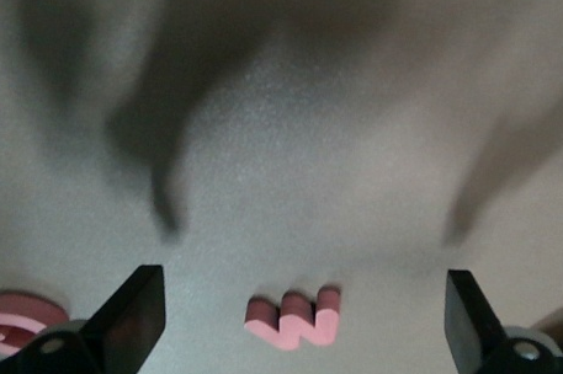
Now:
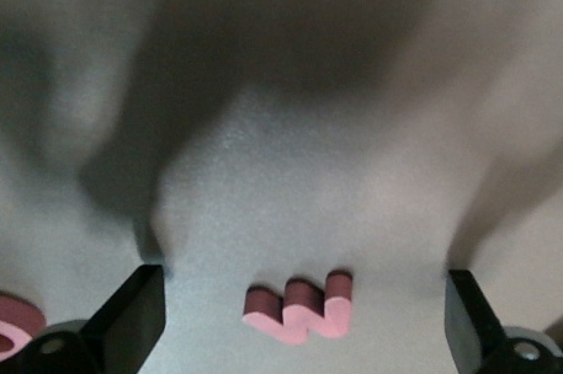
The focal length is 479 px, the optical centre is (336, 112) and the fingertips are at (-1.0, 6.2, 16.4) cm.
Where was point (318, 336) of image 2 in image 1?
[309, 343]
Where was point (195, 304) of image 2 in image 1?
[202, 311]
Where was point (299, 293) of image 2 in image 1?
[294, 304]
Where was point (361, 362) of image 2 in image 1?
[347, 369]
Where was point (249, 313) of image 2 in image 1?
[249, 320]
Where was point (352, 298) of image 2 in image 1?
[340, 310]
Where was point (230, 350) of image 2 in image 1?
[230, 354]
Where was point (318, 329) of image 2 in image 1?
[309, 337]
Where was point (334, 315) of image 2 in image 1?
[324, 325]
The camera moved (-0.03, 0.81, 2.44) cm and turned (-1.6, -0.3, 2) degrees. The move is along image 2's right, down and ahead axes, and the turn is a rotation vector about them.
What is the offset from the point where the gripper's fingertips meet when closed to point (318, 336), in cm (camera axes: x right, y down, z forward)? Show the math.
Match in image 1: (309, 343)
Lens distortion: small
Corrected for the turn = (309, 343) rotated by (1.6, 0.3, -2) degrees = (320, 327)
Shift in y = 327 - 336 = -9 px, too small to triangulate
Estimated depth: about 17.5 cm
Right of the camera = (x - centre x) * depth / focal length = (318 - 336) * 17.5 / 479 = -0.7 cm
Down from the camera = (y - centre y) * depth / focal length = (336 - 112) * 17.5 / 479 = 8.2 cm
From the fingertips = (right, down, depth) - fingertips = (-0.7, 8.2, 17.5) - (-1.0, 6.2, 16.4) = (0.3, 2.0, 1.1) cm
If I closed now, would that point be between the fingertips? no
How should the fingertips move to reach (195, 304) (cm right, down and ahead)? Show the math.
Match in image 1: (202, 311)
Lens distortion: small
Corrected for the turn = (202, 311) rotated by (1.6, 0.3, -2) degrees = (213, 300)
Shift in x = 213 - 195 = 18 px
Pixels from centre = 213 - 336 = -123 px
Depth = (focal length * move right - pixels from centre * move ahead) / shift = (479 * (-0.03) - (-123) * 2.44) / 18 = (-14.37 - (-300.12)) / 18 = 285.75 / 18 = 15.9 cm
Right of the camera = (x - centre x) * depth / focal length = (195 - 336) * 15.9 / 479 = -4.7 cm
Down from the camera = (y - centre y) * depth / focal length = (304 - 112) * 15.9 / 479 = 6.4 cm
From the fingertips = (right, down, depth) - fingertips = (-4.7, 6.4, 15.9) - (-1.0, 6.2, 16.4) = (-3.7, 0.2, -0.5) cm
If I closed now, would that point be between the fingertips? maybe
